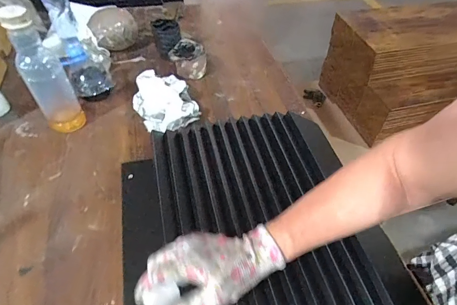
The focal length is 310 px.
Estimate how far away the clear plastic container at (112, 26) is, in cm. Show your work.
Opposite edges: (87, 27), (138, 27)
True size ≈ 12.5 cm
Size in the image = 138 - 87 = 51 px
Depth = focal length · true size / size in the image = 310 · 12.5 / 51 = 76.0 cm
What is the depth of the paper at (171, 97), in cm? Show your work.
Opposite edges: (132, 106), (199, 106)
True size ≈ 13.9 cm
Size in the image = 199 - 132 = 67 px
Depth = focal length · true size / size in the image = 310 · 13.9 / 67 = 64.3 cm
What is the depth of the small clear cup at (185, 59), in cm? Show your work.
Opposite edges: (187, 37), (187, 79)
True size ≈ 10.0 cm
Size in the image = 79 - 37 = 42 px
Depth = focal length · true size / size in the image = 310 · 10.0 / 42 = 73.8 cm
